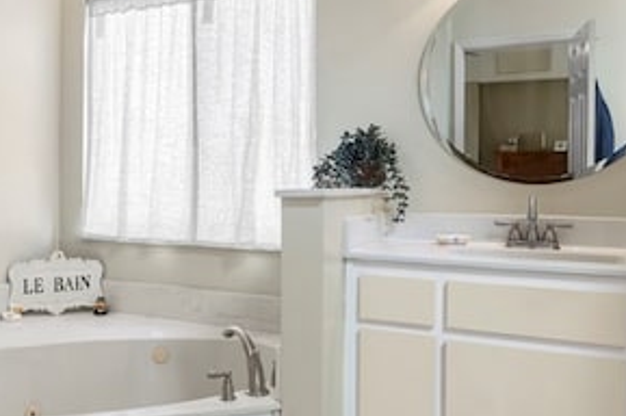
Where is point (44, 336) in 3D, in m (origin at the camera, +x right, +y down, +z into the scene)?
(-1.14, 0.55, 2.49)

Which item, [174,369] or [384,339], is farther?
[174,369]

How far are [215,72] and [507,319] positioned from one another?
63.3 inches

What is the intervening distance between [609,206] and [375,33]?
1045 millimetres

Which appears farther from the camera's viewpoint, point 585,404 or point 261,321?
point 261,321

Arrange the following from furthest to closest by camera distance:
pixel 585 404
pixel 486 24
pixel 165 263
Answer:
1. pixel 165 263
2. pixel 486 24
3. pixel 585 404

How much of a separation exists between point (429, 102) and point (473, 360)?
101 cm

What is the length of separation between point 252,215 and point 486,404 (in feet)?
4.02

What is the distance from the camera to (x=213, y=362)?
2.61 meters

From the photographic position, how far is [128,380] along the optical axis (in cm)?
255

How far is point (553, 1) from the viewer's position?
2.39 meters

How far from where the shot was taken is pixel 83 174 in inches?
119

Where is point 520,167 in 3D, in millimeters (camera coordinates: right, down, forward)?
(727, -152, 2448)

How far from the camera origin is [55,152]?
119 inches

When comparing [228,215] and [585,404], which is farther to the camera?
[228,215]

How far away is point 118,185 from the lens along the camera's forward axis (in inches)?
117

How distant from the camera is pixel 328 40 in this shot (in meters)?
2.63

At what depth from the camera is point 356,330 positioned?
208cm

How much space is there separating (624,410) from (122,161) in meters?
2.18

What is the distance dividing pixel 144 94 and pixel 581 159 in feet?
6.04

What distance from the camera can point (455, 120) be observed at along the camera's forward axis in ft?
8.21

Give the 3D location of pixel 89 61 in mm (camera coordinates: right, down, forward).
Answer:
(-1139, -745, 2989)

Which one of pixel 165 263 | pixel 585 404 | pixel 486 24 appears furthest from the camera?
pixel 165 263
